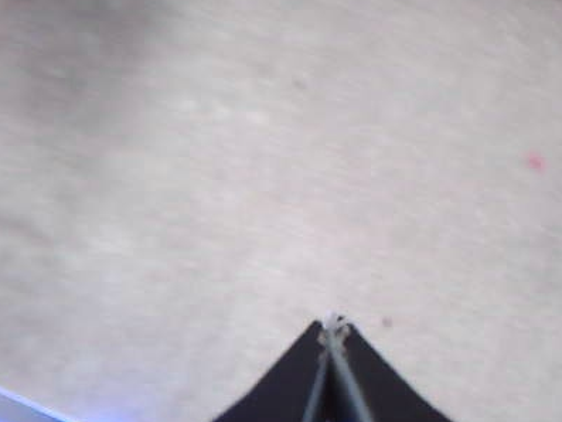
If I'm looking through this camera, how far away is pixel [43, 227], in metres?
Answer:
Somewhere near 0.445 m.
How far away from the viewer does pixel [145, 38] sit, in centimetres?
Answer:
Maybe 45.0 cm.
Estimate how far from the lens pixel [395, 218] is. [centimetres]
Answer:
Roughly 39.3 cm.
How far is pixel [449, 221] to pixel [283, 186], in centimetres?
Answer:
~10.8 cm
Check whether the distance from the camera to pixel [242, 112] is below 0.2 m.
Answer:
No.
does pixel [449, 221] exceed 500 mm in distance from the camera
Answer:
No.
